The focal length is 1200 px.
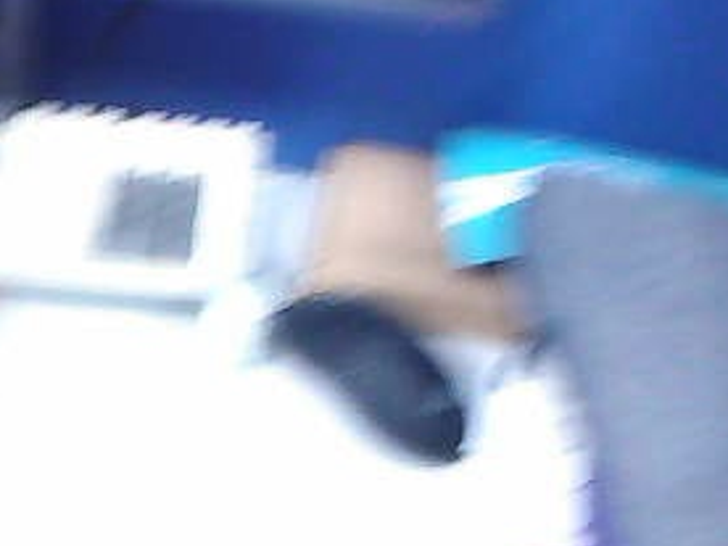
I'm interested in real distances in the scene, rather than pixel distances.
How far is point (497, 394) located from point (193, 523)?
179 mm

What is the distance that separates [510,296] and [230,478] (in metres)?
0.20

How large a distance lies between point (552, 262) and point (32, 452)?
248 millimetres

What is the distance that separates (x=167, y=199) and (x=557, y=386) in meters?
0.27

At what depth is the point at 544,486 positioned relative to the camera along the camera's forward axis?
50.2cm

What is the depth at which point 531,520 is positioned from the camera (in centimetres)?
49.8

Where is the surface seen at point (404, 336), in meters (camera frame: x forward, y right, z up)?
(0.608, 0.020, -0.031)

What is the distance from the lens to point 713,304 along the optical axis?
53.9 cm

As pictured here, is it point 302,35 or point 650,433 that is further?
point 302,35

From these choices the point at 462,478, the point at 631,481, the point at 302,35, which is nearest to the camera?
the point at 631,481

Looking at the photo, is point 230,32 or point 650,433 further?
point 230,32

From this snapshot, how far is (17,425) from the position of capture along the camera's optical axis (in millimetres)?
560

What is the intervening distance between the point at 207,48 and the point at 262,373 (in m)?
0.26

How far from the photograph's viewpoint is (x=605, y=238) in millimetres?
566

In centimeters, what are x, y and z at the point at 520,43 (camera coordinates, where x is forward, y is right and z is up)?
(75.7, 10.0, 14.6)

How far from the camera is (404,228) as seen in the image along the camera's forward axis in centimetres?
72.5

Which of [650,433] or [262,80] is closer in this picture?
[650,433]

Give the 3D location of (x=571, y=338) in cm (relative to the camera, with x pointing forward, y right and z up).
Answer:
(50.7, 8.5, -2.7)

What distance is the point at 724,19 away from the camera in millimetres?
736

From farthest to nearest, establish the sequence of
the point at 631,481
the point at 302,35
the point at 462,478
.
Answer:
the point at 302,35
the point at 462,478
the point at 631,481

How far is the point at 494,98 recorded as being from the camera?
0.78 metres

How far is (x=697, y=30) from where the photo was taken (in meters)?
0.74

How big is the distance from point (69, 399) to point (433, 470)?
0.18m
